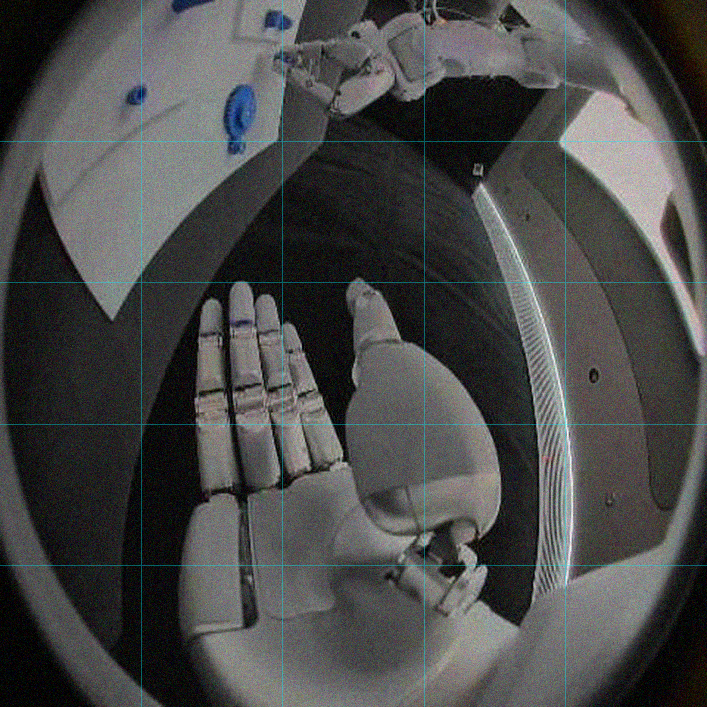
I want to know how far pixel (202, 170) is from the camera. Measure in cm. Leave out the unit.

15.7

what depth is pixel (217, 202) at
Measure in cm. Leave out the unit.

21.4

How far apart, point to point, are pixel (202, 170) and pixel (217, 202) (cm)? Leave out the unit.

5.8

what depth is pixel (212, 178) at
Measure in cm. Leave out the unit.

18.3

